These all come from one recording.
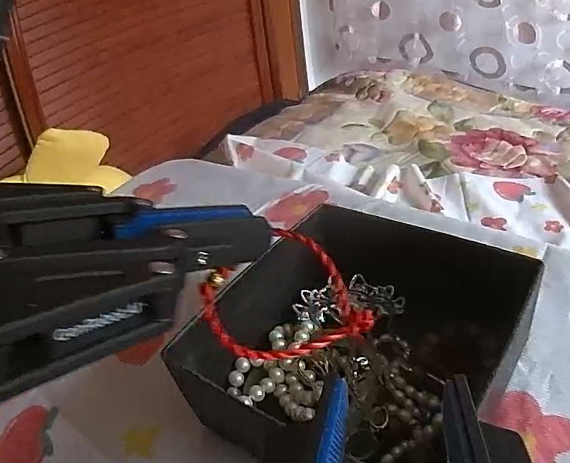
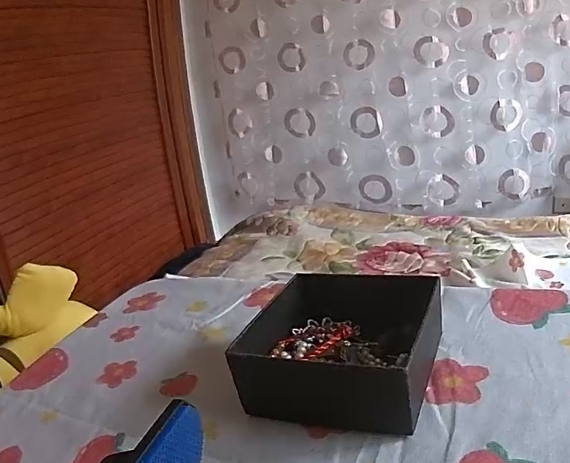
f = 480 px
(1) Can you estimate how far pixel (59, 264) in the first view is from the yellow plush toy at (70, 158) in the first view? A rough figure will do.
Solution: Roughly 62 centimeters in a straight line.
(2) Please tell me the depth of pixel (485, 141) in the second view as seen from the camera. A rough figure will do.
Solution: 194 centimeters or so.
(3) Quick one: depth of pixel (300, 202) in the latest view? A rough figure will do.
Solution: About 238 centimeters from the camera.
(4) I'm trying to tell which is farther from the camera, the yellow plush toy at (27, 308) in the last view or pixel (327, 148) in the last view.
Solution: Pixel (327, 148) in the last view is further.
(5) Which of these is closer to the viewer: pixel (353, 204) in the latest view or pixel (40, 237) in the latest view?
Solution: The closer one is pixel (40, 237) in the latest view.
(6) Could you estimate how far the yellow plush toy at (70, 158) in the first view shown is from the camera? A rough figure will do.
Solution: I'd estimate 66 centimeters.
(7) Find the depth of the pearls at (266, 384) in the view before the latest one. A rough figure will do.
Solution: Roughly 22 centimeters from the viewpoint.
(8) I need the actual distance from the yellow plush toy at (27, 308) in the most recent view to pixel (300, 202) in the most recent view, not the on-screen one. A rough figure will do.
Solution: About 176 centimeters.
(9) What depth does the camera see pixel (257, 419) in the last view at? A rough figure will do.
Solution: That's 32 centimeters.
